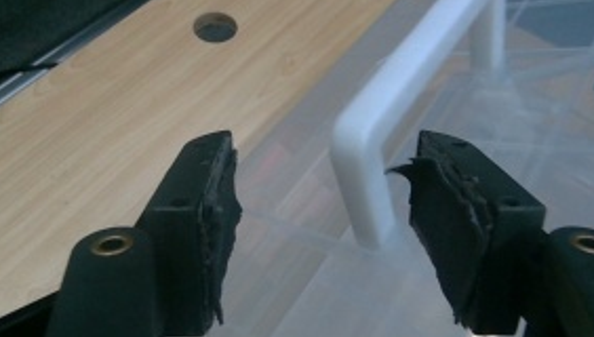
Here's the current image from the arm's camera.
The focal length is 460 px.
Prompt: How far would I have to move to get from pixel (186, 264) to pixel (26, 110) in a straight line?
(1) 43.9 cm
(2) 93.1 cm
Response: 1

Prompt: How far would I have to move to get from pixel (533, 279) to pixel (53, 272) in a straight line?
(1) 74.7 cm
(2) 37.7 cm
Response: 2

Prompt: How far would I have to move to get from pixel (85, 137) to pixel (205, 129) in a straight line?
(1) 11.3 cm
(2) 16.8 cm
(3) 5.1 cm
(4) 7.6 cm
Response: 1

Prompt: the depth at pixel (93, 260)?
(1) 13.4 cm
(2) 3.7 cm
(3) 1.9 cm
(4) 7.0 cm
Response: 4

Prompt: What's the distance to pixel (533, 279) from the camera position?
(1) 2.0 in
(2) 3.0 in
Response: 2

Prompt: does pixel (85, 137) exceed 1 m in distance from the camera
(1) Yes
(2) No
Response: 2

